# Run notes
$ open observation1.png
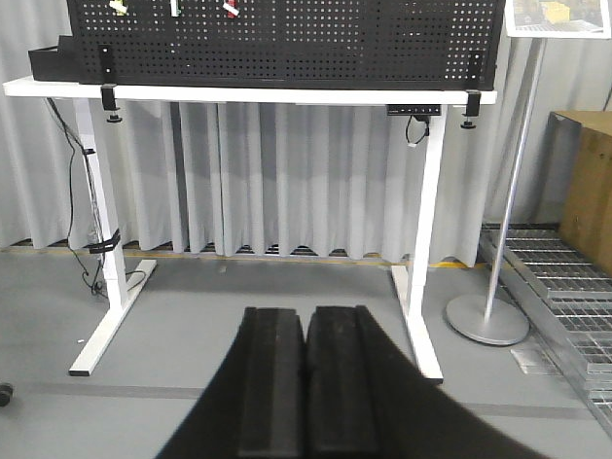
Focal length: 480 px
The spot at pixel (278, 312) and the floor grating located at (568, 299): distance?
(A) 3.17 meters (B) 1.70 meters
(B)
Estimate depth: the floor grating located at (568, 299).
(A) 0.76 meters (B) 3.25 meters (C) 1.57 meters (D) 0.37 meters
(C)
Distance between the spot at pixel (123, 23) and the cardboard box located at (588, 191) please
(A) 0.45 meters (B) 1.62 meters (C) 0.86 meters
(B)
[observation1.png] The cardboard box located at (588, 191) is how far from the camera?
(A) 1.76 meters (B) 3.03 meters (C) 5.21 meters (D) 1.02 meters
(A)
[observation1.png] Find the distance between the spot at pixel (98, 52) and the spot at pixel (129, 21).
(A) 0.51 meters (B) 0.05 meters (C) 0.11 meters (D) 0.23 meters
(C)
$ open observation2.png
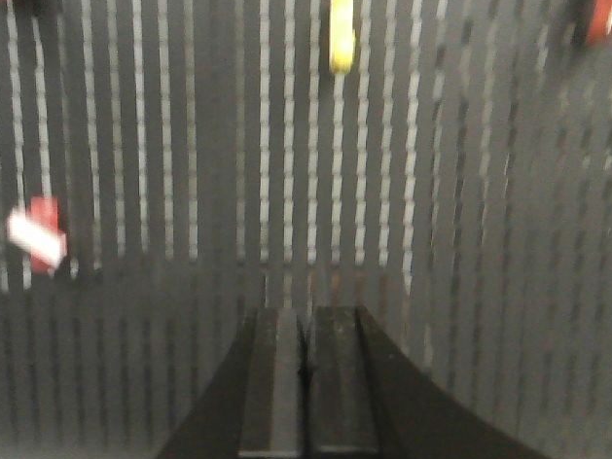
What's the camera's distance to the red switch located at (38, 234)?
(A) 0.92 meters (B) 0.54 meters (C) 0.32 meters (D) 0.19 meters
(C)
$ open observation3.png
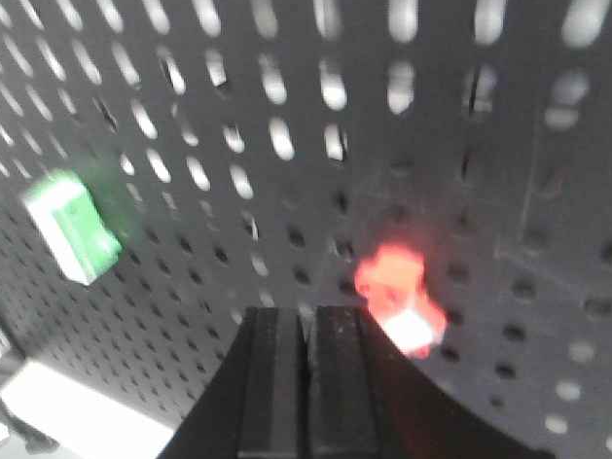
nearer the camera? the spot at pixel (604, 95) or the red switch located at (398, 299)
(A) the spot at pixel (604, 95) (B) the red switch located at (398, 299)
(A)
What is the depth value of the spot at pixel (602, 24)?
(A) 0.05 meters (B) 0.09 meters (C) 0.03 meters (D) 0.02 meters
(B)
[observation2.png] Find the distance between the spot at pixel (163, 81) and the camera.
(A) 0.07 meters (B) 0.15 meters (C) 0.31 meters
(C)
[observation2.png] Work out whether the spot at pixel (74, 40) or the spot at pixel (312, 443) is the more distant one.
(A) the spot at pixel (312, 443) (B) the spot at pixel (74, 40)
(B)
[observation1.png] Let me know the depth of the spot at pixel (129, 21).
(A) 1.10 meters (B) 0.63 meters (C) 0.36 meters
(A)
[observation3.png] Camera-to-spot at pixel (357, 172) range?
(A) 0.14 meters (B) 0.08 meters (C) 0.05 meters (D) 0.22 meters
(A)
